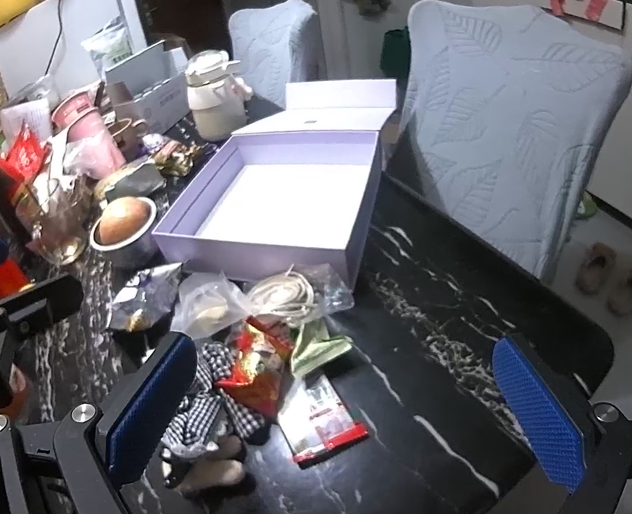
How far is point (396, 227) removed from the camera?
40.6 cm

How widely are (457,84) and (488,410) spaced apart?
21.96 inches

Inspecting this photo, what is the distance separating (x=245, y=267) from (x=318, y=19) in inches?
21.64

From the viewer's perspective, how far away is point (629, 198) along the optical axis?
1122 millimetres

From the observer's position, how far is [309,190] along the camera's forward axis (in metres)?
0.475

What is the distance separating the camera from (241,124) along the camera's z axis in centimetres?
63.3

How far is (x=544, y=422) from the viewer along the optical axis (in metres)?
0.071

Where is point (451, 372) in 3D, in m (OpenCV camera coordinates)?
(0.111, 0.098, 0.275)

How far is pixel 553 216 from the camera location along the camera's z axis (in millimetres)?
483

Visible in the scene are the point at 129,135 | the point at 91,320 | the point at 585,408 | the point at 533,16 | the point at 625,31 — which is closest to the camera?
the point at 585,408

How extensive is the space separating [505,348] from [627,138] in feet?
5.206

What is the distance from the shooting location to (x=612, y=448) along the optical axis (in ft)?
0.163

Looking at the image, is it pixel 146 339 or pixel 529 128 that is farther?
pixel 529 128

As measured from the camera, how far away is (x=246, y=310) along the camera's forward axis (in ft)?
1.003

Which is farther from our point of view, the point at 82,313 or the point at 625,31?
the point at 625,31

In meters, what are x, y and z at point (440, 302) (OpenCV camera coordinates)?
(0.116, 0.044, 0.325)

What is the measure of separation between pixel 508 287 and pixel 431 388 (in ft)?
0.437
